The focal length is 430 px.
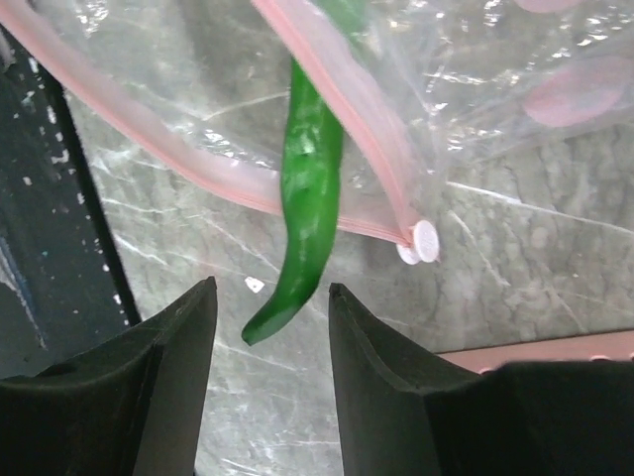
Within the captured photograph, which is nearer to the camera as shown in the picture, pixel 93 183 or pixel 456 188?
pixel 456 188

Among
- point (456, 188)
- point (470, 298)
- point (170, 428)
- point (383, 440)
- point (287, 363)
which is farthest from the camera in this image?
point (287, 363)

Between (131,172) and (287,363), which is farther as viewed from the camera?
(287,363)

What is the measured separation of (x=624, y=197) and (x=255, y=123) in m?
0.15

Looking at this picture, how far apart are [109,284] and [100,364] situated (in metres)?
0.18

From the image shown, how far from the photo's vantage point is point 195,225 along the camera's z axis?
21.1cm

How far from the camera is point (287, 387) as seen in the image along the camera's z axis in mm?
251

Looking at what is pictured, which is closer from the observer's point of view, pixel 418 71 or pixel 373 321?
pixel 373 321

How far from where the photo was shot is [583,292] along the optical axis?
20.1 centimetres

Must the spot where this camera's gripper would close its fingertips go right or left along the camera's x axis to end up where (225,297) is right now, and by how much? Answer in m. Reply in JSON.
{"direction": "left", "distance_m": 0.033}

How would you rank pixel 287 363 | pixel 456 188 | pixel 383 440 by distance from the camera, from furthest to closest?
pixel 287 363, pixel 456 188, pixel 383 440

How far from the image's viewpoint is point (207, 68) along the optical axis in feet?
0.58

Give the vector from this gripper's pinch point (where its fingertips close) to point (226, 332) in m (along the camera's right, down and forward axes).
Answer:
(-0.035, 0.035, 0.090)

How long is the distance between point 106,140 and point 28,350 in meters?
0.16

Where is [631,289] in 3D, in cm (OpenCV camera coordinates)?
(13.8, 2.2, 19.8)

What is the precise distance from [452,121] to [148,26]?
13.0 centimetres

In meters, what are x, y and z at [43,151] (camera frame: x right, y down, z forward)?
(-0.136, -0.043, 0.202)

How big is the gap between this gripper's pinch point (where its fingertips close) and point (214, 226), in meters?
0.07

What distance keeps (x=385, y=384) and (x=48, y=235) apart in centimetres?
22.5

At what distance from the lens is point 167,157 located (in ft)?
0.64

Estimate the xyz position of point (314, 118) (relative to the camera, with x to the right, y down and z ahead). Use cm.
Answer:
(-0.1, -3.6, 12.9)

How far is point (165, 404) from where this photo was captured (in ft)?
0.28

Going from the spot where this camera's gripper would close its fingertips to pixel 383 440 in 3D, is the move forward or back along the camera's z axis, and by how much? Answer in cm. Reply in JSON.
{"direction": "back", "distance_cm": 8.6}

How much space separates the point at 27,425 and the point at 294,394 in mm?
221

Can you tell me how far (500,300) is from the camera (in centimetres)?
20.8

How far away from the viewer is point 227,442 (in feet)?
0.92

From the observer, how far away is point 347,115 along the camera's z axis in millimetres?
112
